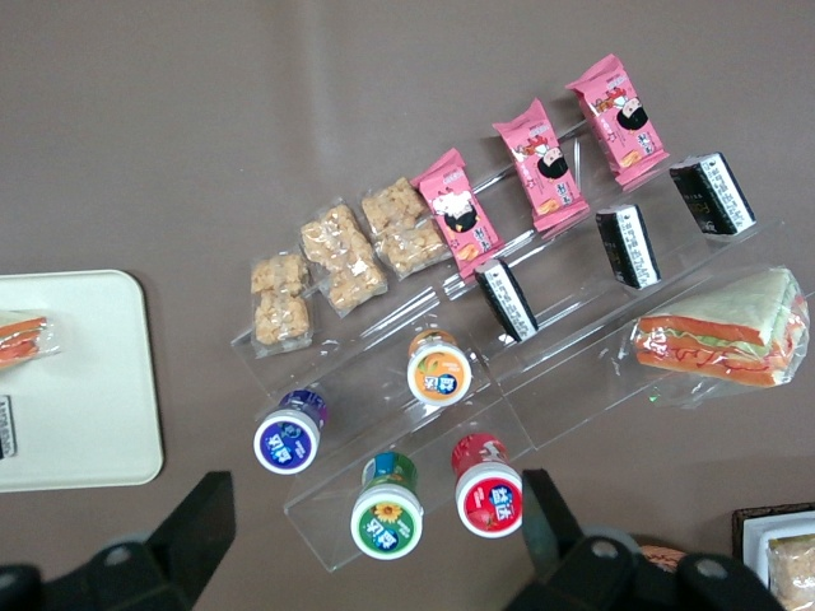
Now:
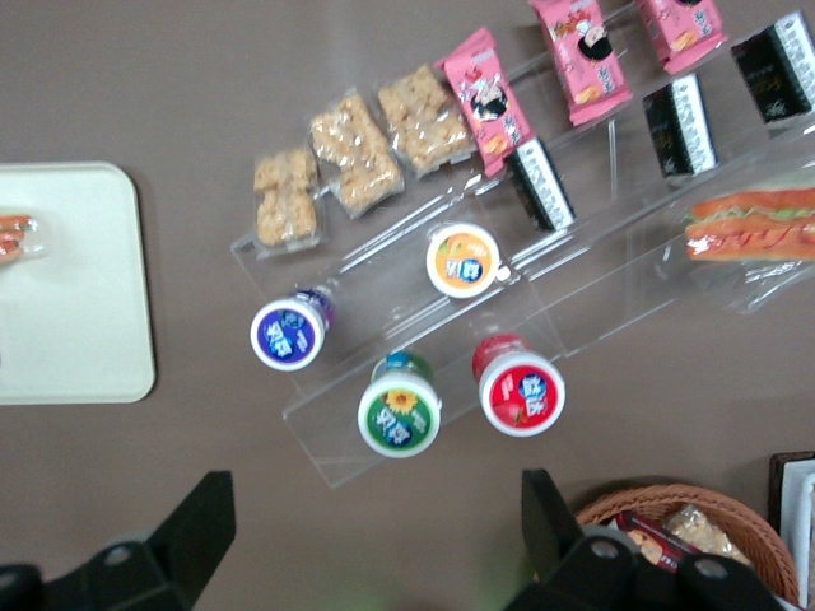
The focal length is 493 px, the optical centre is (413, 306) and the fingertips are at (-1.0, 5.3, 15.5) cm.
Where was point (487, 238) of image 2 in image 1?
[459, 356]
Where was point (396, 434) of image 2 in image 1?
[385, 540]
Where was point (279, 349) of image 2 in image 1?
[280, 456]
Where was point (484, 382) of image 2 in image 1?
[460, 490]
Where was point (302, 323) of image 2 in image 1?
[299, 434]
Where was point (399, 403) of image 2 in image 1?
[386, 514]
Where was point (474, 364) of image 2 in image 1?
[453, 461]
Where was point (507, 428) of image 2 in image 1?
[480, 531]
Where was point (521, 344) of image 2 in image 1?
[493, 444]
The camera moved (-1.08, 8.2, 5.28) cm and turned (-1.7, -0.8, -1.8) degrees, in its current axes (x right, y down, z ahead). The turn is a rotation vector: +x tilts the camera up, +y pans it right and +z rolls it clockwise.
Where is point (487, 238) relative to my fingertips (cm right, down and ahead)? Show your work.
In image 1: (459, 356)
Lens distortion: small
Corrected for the turn = (459, 356) rotated by (1.7, 0.8, 1.8) degrees = (464, 343)
Parallax in y = 343 - 238 = 105 px
Pixels from centre = 343 - 306 = 37 px
Depth = (focal length * move down - pixels from centre * move ahead) / parallax = (493 * 8.2 - 37 * 5.28) / 105 = (4042.6 - 195.36) / 105 = 3847.24 / 105 = 36.6 cm
Right of the camera = (x - centre x) * depth / focal length = (487 - 413) * 36.6 / 493 = 5.5 cm
Down from the camera = (y - centre y) * depth / focal length = (238 - 306) * 36.6 / 493 = -5.0 cm
From the fingertips = (right, down, depth) - fingertips = (5.5, -5.0, 36.6) - (-1.0, 5.3, 15.5) = (6.5, -10.3, 21.1) cm
Between the fingers? no
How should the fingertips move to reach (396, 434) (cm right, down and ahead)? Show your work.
In image 1: (385, 540)
Lens distortion: small
Corrected for the turn = (385, 540) rotated by (1.7, 0.8, 1.8) degrees = (385, 521)
Parallax in y = 521 - 434 = 87 px
Pixels from centre = 521 - 306 = 215 px
Depth = (focal length * move down - pixels from centre * move ahead) / parallax = (493 * 8.2 - 215 * 5.28) / 87 = (4042.6 - 1135.2) / 87 = 2907.4 / 87 = 33.4 cm
Right of the camera = (x - centre x) * depth / focal length = (396 - 413) * 33.4 / 493 = -1.2 cm
Down from the camera = (y - centre y) * depth / focal length = (434 - 306) * 33.4 / 493 = 8.7 cm
From the fingertips = (right, down, depth) - fingertips = (-1.2, 8.7, 33.4) - (-1.0, 5.3, 15.5) = (-0.2, 3.4, 17.9) cm
Between the fingers? no
